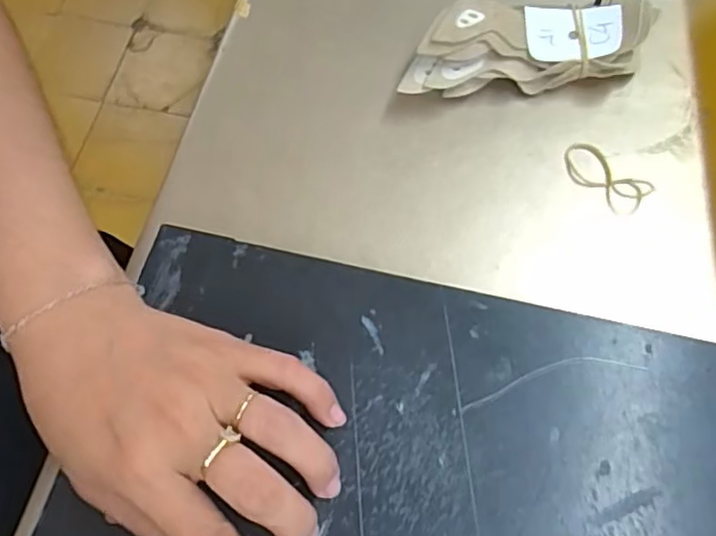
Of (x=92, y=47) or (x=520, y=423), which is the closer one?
(x=520, y=423)

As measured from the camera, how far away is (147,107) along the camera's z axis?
4.143ft

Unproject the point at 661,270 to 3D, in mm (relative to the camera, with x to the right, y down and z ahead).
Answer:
(158, 1, 321)

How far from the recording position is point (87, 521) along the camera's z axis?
10.75 inches

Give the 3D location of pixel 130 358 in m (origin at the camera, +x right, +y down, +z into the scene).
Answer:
(-0.090, 0.036, 0.250)

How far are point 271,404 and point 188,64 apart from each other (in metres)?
1.18

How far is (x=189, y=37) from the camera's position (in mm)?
1315

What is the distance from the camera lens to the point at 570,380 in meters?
0.28

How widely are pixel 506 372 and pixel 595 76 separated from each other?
0.19 metres

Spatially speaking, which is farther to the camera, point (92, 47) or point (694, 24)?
point (92, 47)

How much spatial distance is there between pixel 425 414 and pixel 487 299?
0.06 m

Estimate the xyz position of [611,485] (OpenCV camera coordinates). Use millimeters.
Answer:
(108, 92, 266)

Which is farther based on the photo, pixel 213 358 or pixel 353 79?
pixel 353 79

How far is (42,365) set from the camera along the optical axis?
0.25 meters

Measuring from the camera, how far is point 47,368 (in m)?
0.25

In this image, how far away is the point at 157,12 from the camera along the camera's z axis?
1.42 m

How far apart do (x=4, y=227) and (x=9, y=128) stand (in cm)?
5.0

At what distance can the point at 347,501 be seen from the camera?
0.888 ft

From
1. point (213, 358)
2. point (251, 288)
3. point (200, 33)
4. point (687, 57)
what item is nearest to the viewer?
point (213, 358)

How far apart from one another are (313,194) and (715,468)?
232mm

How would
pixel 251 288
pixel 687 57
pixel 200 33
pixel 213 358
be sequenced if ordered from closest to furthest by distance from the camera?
pixel 213 358
pixel 251 288
pixel 687 57
pixel 200 33

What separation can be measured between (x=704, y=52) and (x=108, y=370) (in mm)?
372

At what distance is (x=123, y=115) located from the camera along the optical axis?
1.27 metres
